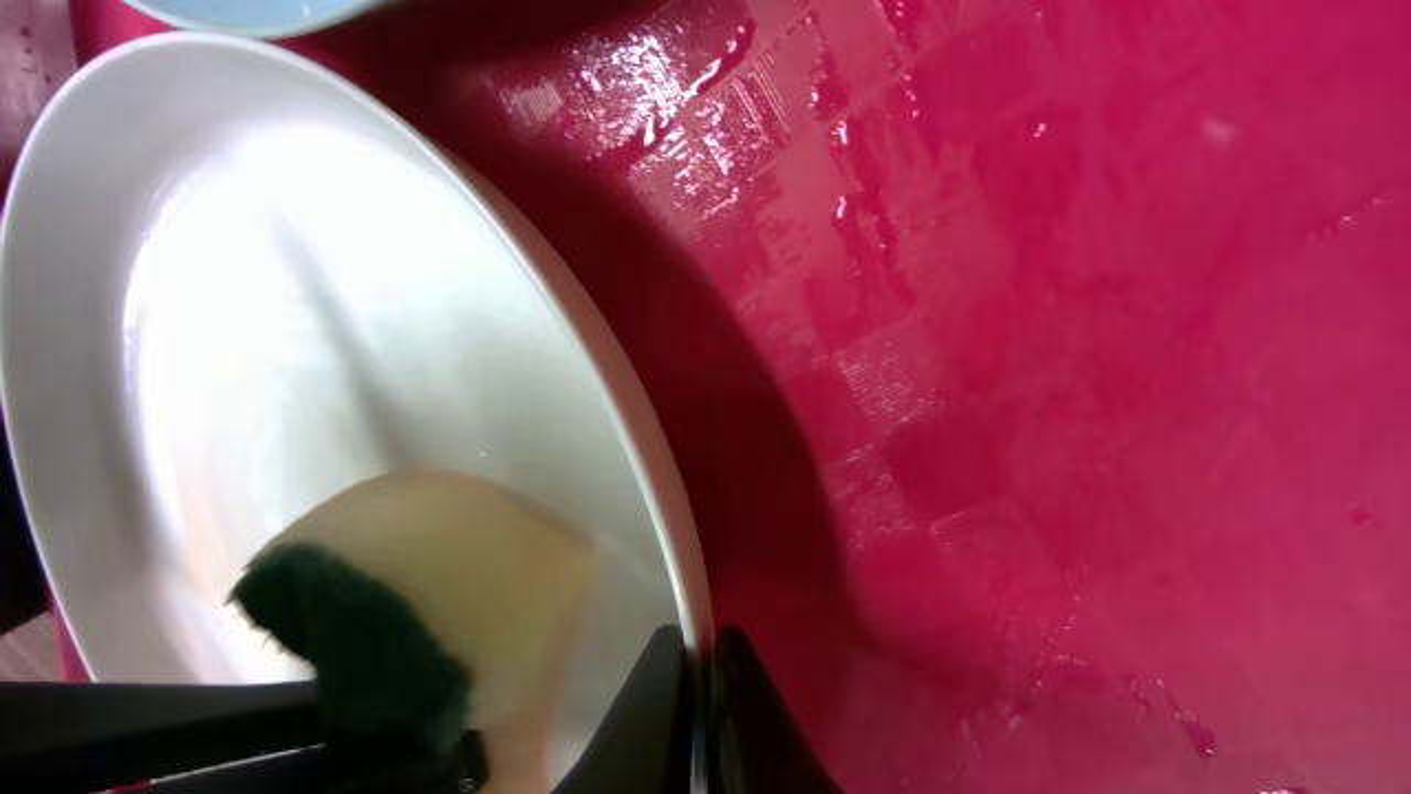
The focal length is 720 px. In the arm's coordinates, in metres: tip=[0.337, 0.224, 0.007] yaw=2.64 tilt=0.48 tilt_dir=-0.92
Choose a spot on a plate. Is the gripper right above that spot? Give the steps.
Plate: pixel (300, 323)
Spot straight below the gripper: (741, 604)
Error right in the picture ≈ -0.083 m
Error up in the picture ≈ 0.038 m
Picture right, in the arm's axes = (cos(yaw), sin(yaw)) = (cos(2.64), sin(2.64)) = (-0.877, 0.481)
Picture up, in the arm's axes = (-sin(yaw), cos(yaw)) = (-0.481, -0.877)
Move = error right · picture right + error up · picture up = -0.083 · (-0.877, 0.481) + 0.038 · (-0.481, -0.877) = (0.055, -0.073) m
New position = tip + move = (0.337, 0.224) + (0.055, -0.073) = (0.392, 0.151) m
Length of the move = √(0.055² + (-0.073)²) = 0.091 m
Lined up (within 0.02 m)? 0.091 ≥ 0.02, so no
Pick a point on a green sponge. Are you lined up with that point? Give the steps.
Green sponge: pixel (393, 684)
Spot straight below the gripper: (741, 604)
Error right in the picture ≈ -0.036 m
Error up in the picture ≈ -0.005 m
Picture right, in the arm's axes = (cos(yaw), sin(yaw)) = (cos(2.64), sin(2.64)) = (-0.877, 0.481)
Picture up, in the arm's axes = (-sin(yaw), cos(yaw)) = (-0.481, -0.877)
Move = error right · picture right + error up · picture up = -0.036 · (-0.877, 0.481) + (-0.005) · (-0.481, -0.877) = (0.034, -0.013) m
New position = tip + move = (0.337, 0.224) + (0.034, -0.013) = (0.371, 0.211) m
Length of the move = √(0.034² + (-0.013)²) = 0.036 m
Lined up (within 0.02 m)? 0.036 ≥ 0.02, so no
